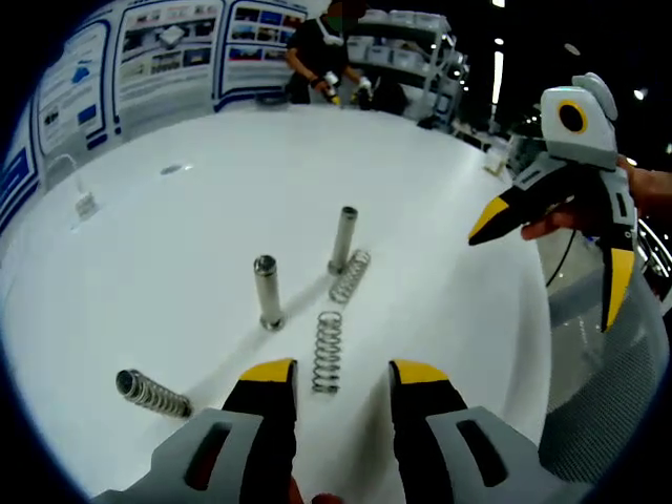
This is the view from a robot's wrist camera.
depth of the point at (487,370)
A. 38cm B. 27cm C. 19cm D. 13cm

D

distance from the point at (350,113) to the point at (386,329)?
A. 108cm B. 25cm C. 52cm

A

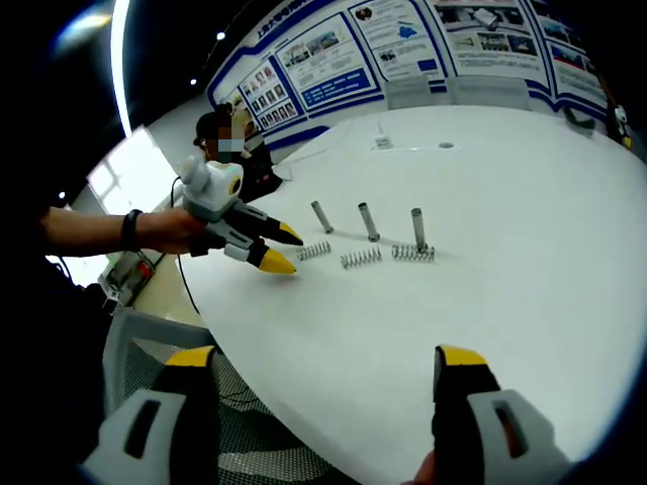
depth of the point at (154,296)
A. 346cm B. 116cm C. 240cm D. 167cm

C

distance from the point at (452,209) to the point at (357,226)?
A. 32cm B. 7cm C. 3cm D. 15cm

D

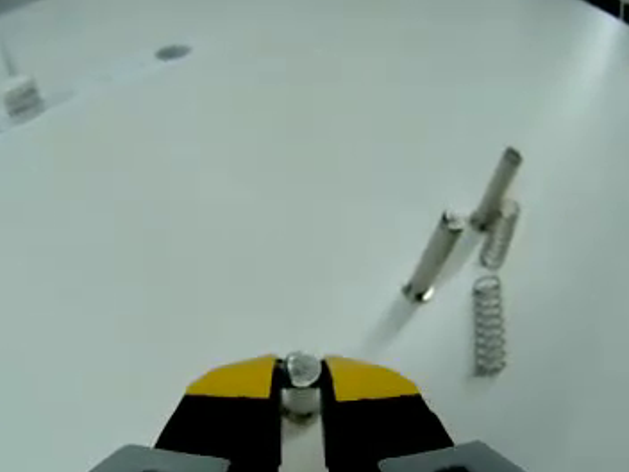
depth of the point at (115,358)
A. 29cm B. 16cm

B

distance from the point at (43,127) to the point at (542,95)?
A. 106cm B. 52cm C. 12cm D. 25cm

B

